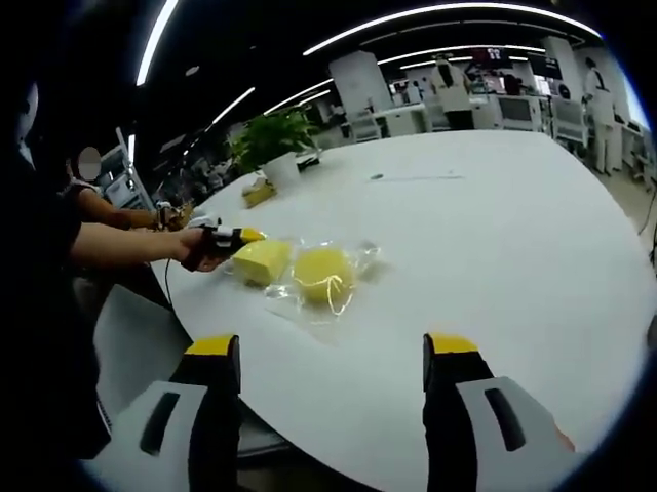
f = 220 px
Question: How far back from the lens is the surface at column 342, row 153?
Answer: Approx. 1051 mm

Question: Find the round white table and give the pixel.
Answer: column 493, row 236

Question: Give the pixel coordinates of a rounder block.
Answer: column 321, row 275

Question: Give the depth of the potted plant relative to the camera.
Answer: Approx. 787 mm

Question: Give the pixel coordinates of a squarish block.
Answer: column 260, row 261

